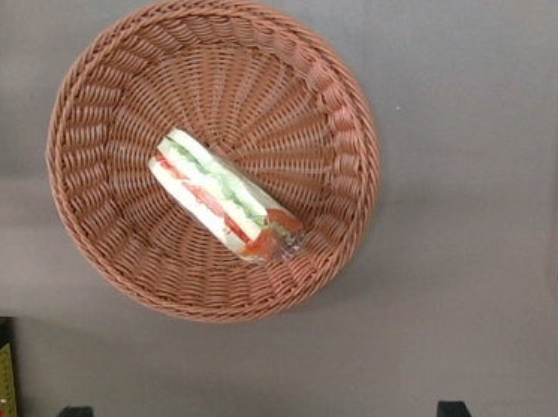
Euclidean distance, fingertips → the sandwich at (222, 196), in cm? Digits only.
32.1
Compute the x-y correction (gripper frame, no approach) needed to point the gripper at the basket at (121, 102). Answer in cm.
left 15.8, up 7.9
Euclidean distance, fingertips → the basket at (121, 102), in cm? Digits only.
43.8
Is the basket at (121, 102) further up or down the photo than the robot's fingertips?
up
